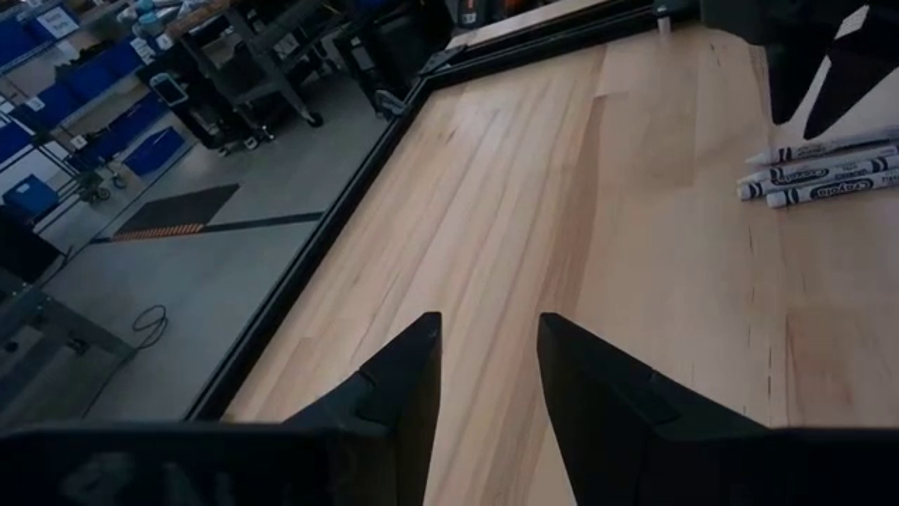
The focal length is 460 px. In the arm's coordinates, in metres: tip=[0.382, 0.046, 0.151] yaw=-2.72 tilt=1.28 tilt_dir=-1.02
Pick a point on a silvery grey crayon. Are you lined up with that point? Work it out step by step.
Silvery grey crayon: at (816, 191)
Where the gripper would land if lowered straight down: below the picture
Offset right in the picture ≈ 0.169 m
Offset up in the picture ≈ 0.161 m
Picture right, in the arm's axes = (cos(yaw), sin(yaw)) = (cos(-2.72), sin(-2.72)) = (-0.912, -0.409)
Picture up, in the arm's axes = (-sin(yaw), cos(yaw)) = (0.409, -0.912)
Move = offset right × picture right + offset up × picture up = 0.169 × (-0.912, -0.409) + 0.161 × (0.409, -0.912) = (-0.088, -0.216) m
New position = tip + move = (0.382, 0.046) + (-0.088, -0.216) = (0.294, -0.170) m
Length of the move = √((-0.088)² + (-0.216)²) = 0.233 m
Lined up (within 0.02 m)? 0.233 ≥ 0.02, so no
